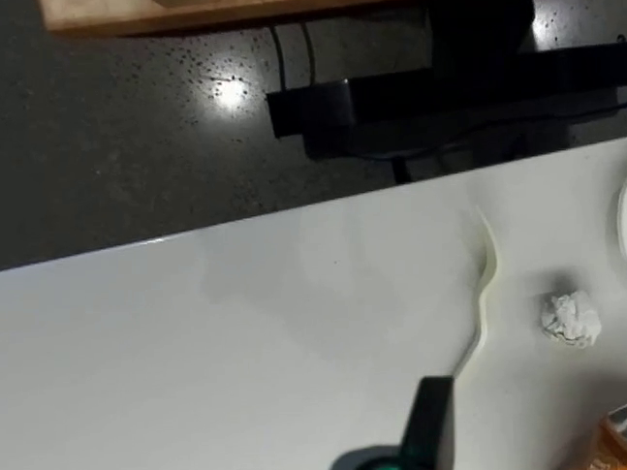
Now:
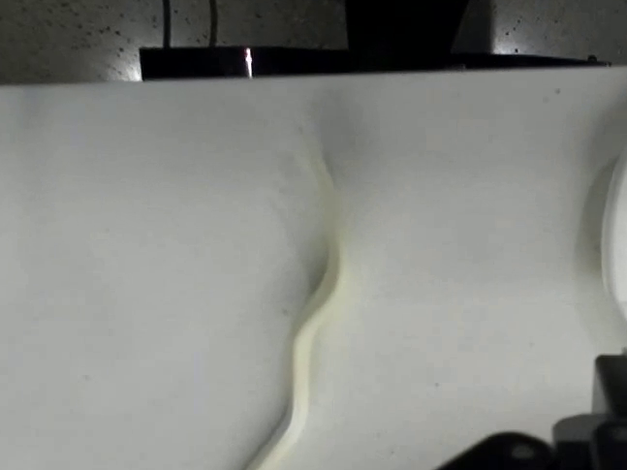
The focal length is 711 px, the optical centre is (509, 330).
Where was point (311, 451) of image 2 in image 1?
[490, 350]
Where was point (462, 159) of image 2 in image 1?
[545, 199]
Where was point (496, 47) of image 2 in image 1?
[540, 42]
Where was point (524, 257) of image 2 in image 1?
[581, 243]
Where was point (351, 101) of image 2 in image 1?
[489, 180]
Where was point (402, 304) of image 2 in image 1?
[524, 274]
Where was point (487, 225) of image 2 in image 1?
[561, 229]
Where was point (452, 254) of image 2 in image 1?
[545, 246]
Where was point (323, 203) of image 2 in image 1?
[481, 231]
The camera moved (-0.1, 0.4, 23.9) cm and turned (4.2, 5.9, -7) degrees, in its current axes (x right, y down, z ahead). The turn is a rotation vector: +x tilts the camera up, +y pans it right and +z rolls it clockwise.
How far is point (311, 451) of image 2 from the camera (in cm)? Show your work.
In image 1: (490, 350)
Lens distortion: small
With the camera's turn undone = (490, 350) rotated by (-4.2, -5.9, 7) degrees = (411, 396)
Shift in x = 411 - 311 = 100 px
Pixels from centre = 411 - 509 = -98 px
Depth = (focal length * move right - pixels from centre * move ahead) / shift = (711 * (-0.1) - (-98) * 23.9) / 100 = (-71.1 - (-2342.2)) / 100 = 2271.1 / 100 = 22.7 cm
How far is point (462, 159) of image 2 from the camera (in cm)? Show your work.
In image 1: (545, 199)
Lens distortion: small
With the camera's turn undone = (545, 199) rotated by (-4.2, -5.9, 7) degrees = (484, 253)
Shift in y = 253 - 159 = 94 px
Pixels from centre = 253 - 330 = -77 px
Depth = (focal length * move down - pixels from centre * move ahead) / shift = (711 * 0.4 - (-77) * 23.9) / 94 = (284.4 - (-1840.3)) / 94 = 2124.7 / 94 = 22.6 cm
